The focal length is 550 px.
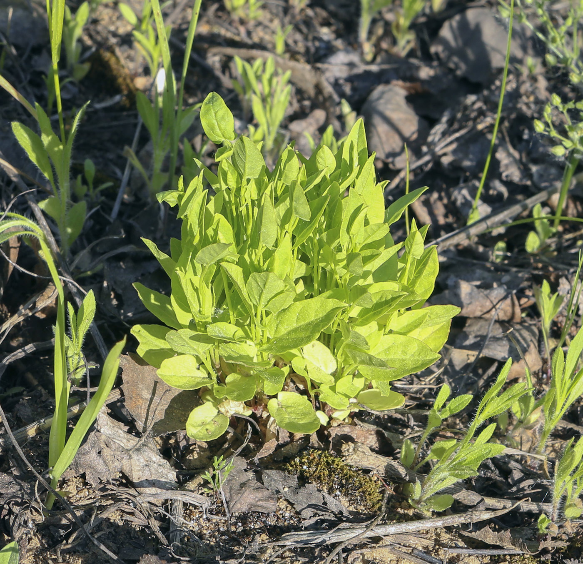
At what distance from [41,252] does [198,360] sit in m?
0.97

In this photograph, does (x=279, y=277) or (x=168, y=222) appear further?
(x=168, y=222)

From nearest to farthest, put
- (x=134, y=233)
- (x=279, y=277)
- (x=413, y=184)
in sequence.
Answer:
(x=279, y=277) < (x=134, y=233) < (x=413, y=184)

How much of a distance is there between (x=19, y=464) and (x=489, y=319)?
2.17m

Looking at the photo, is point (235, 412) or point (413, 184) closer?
point (235, 412)

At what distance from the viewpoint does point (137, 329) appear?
6.69ft

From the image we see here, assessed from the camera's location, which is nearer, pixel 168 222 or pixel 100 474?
pixel 100 474

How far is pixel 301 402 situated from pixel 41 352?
1.21 metres

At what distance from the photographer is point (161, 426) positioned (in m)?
2.09

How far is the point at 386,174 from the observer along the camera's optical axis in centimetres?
356

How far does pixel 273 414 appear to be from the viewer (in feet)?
6.42

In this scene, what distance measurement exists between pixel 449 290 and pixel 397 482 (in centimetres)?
109

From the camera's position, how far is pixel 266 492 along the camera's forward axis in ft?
6.56

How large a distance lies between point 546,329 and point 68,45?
128 inches

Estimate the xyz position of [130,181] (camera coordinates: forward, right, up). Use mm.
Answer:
(3252, -950, 592)

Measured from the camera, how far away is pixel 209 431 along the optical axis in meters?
1.98

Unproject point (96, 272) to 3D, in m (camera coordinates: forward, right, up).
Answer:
(2.69, -0.95, 0.05)

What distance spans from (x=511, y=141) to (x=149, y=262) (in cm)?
249

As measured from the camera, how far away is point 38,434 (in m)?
2.12

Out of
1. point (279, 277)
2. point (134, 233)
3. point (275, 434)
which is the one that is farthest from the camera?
point (134, 233)

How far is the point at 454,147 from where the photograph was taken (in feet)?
11.8

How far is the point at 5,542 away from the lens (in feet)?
6.00

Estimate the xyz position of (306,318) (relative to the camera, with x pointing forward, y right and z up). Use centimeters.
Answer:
(183, 5, -12)
